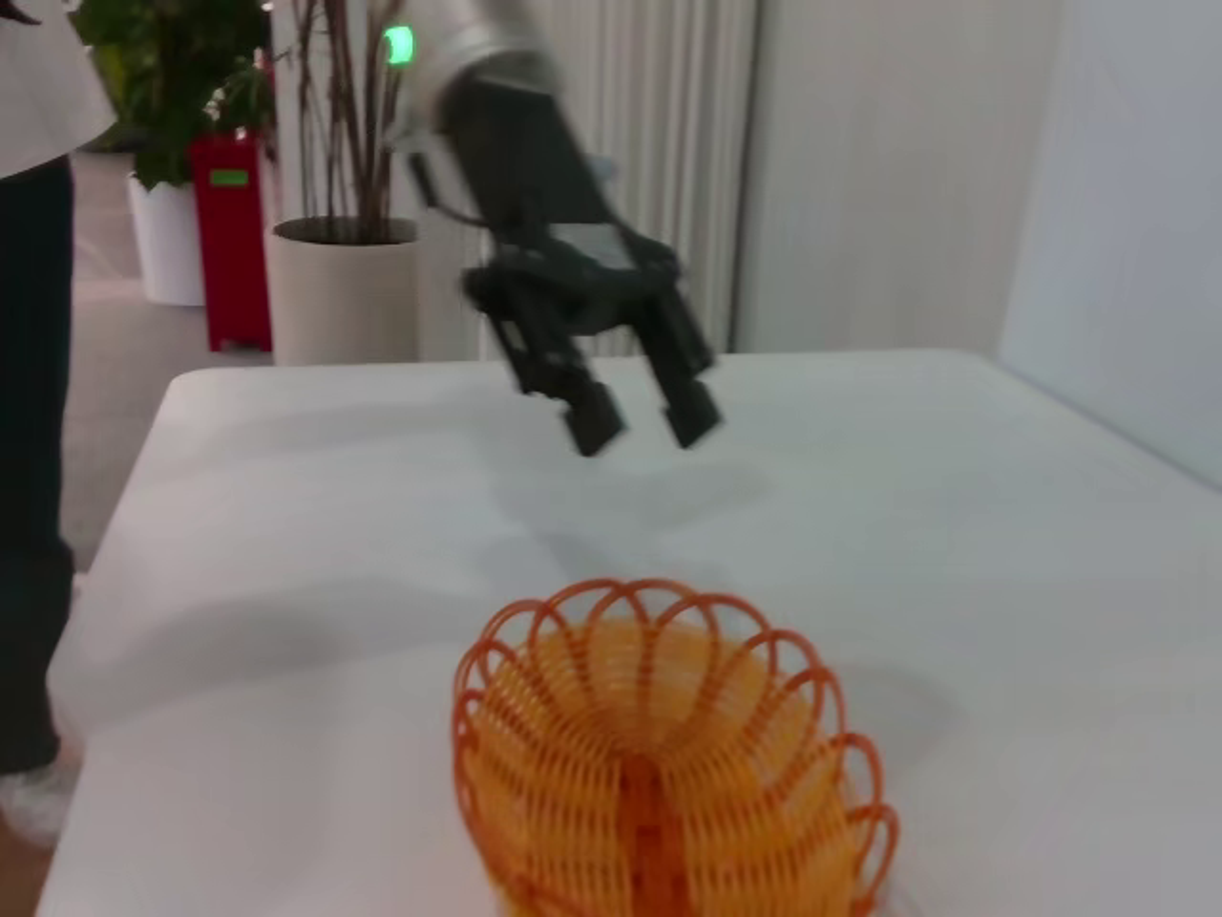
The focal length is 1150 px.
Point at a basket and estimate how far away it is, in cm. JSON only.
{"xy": [667, 765], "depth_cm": 39.6}
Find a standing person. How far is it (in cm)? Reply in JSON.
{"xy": [29, 383], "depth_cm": 118.2}
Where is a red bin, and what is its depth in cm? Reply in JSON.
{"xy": [230, 241], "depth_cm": 280.5}
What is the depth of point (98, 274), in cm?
343.1
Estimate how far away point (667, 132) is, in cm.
163.4
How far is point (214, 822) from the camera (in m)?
0.369
